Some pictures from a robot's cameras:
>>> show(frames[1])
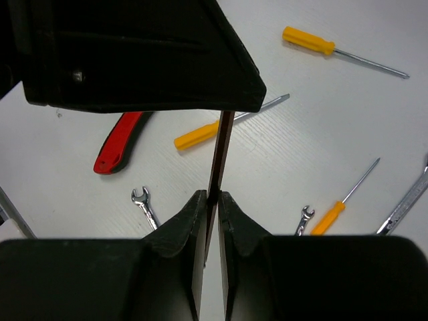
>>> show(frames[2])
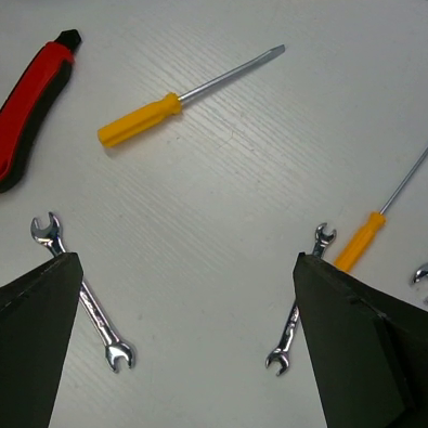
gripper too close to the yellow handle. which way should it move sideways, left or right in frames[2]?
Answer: Right.
